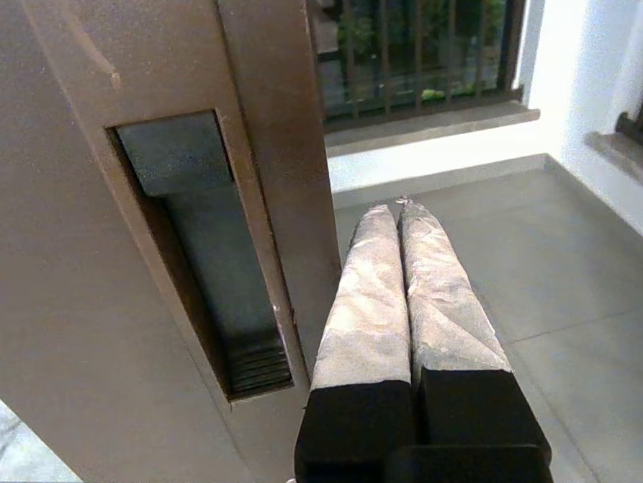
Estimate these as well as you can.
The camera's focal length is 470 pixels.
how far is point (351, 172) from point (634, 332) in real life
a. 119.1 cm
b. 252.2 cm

a

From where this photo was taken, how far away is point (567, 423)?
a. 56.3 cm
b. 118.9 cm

b

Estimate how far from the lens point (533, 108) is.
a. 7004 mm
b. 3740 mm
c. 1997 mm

c

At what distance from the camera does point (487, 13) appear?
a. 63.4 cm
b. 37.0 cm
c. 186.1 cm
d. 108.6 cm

c

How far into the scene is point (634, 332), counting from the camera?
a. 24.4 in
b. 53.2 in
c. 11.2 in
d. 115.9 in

b

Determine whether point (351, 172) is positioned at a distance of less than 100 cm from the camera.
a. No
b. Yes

a

